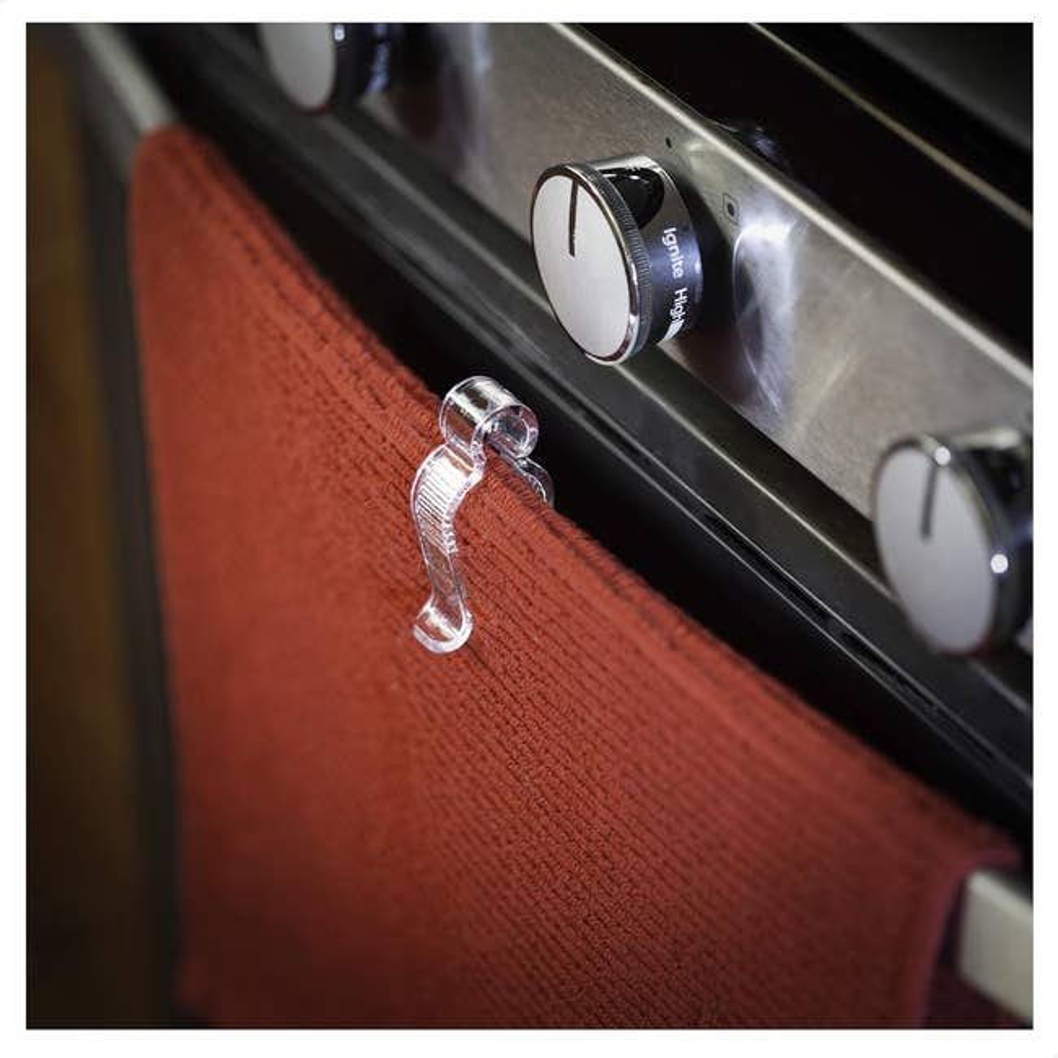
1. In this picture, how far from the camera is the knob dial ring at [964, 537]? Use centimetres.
41.9 centimeters.
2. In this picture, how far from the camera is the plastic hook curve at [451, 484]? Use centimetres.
50.5 centimeters.
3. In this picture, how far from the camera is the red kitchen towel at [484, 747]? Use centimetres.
55.3 centimeters.
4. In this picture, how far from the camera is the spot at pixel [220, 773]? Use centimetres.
80.3 centimeters.
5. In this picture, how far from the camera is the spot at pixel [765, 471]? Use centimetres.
49.9 centimeters.
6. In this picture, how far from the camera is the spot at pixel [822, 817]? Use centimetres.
44.2 centimeters.
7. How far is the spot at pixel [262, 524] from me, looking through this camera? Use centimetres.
66.8 centimeters.
